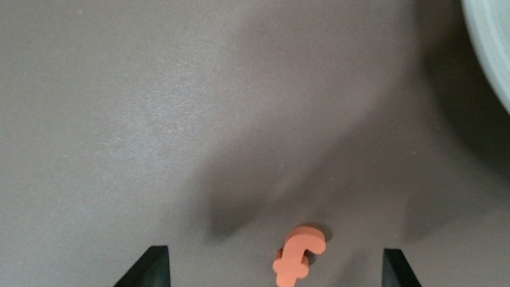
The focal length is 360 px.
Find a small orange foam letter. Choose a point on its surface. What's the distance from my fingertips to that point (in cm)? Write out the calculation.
Where the fingertips would meet: at (279, 256), depth ~ 16.4 cm
Small orange foam letter: at (291, 263), depth ~ 16.8 cm
Forward = object depth - fingertip depth = 16.8 - 16.4 = 0.4 cm
Right of the fingertips ~ 0.6 cm
Down from the fingertips ~ 0.5 cm
Total distance = sqrt(forward**2 + right**2 + down**2) = sqrt(0.4**2 + 0.6**2 + 0.5**2) = 0.9 cm
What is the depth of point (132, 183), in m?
0.17
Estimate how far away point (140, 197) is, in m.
0.17
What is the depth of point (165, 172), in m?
0.17
